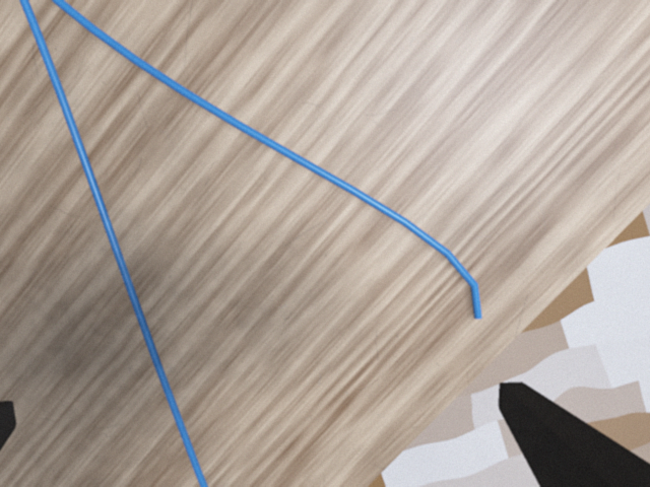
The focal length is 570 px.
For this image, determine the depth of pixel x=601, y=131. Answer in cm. The camera is 25.4cm from pixel x=601, y=131.
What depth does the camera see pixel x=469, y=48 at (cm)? 24.6cm, roughly.
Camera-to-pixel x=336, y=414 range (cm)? Looks like 27.8cm.
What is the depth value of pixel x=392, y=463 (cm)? 28.5cm or so.
